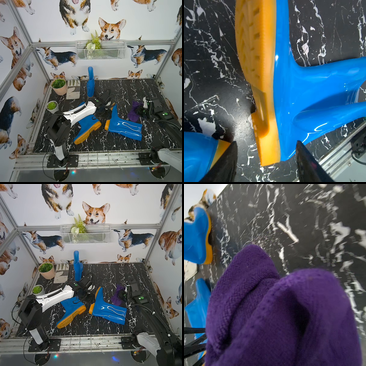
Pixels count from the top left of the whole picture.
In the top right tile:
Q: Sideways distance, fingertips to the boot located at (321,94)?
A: 4.5 inches to the right
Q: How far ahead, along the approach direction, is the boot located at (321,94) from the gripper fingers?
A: 4.8 inches
